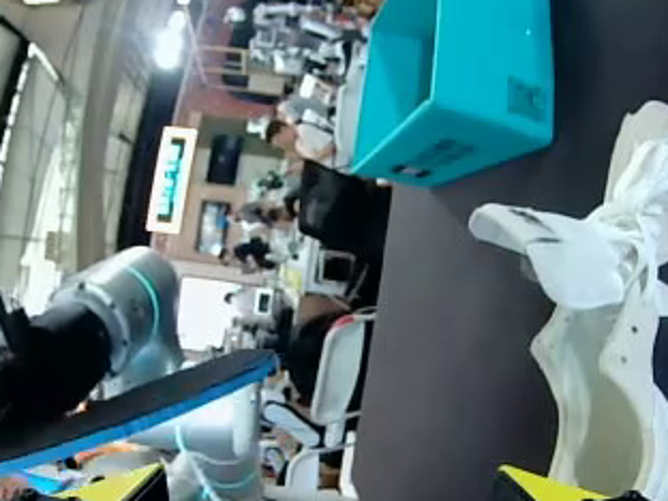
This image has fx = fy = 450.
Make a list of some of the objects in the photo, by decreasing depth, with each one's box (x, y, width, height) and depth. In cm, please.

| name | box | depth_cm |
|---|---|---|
| black monitor | [206, 135, 38, 51] | 663.7 |
| white chair | [285, 308, 92, 182] | 152.8 |

